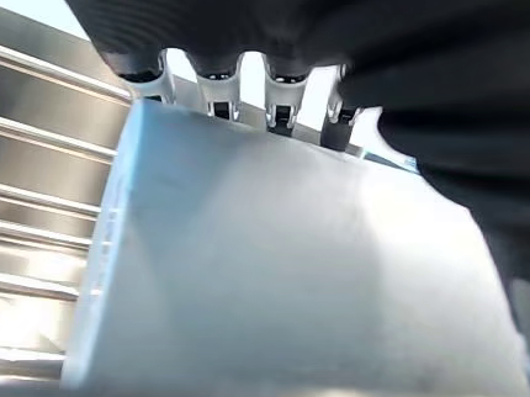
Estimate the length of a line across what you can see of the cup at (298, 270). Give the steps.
True span: about 5.9 cm
Edge pixels: (295, 382), (303, 143)
Span in the image = sqrt((303 - 295)^2 + (382 - 143)^2) = 239 px
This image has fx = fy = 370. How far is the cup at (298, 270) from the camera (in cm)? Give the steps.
Depth = focal length * true span / span in the image = 370 * 5.9 / 239 = 9.1 cm
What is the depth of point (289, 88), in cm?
12.4
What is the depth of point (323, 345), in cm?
7.9
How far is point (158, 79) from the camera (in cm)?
10.7
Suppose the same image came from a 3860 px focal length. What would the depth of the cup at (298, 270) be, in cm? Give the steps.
Depth = focal length * true span / span in the image = 3860 * 5.9 / 239 = 95.3 cm
